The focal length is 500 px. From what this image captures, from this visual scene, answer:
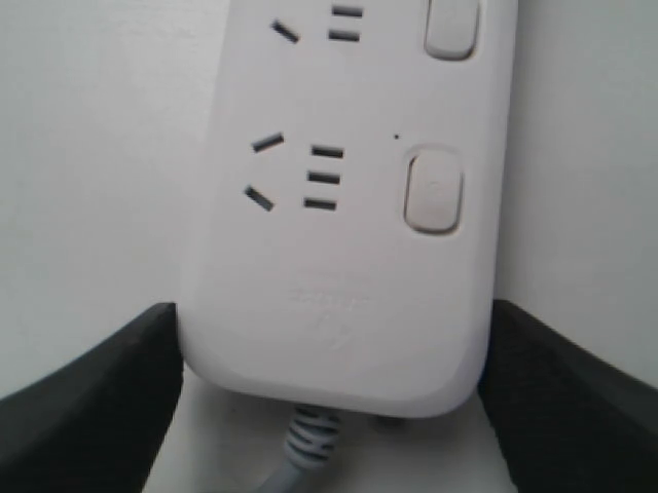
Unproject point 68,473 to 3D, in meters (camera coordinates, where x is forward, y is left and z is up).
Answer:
(0.054, 0.027, -0.026)

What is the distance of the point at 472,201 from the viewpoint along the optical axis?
0.109 metres

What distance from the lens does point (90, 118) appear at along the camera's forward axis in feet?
0.493

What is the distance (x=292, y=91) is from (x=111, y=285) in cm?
7.7

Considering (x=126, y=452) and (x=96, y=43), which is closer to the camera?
(x=126, y=452)

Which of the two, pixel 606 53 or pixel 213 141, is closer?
pixel 213 141

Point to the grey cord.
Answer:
(305,443)

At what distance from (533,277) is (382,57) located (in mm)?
74

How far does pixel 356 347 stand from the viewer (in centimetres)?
10.3

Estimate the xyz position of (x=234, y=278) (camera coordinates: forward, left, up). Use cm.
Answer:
(10.5, 1.9, -1.1)

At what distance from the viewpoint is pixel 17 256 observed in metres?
0.144

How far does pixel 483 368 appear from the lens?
92 millimetres

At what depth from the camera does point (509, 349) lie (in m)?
0.092

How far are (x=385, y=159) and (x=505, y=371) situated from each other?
4.9 cm

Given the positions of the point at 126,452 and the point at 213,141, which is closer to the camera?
the point at 126,452

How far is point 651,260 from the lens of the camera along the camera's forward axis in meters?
0.143

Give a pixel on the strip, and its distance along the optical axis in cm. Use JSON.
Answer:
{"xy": [340, 257], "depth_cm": 10.6}

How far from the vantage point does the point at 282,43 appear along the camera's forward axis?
0.115m

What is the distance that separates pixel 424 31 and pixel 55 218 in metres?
0.112
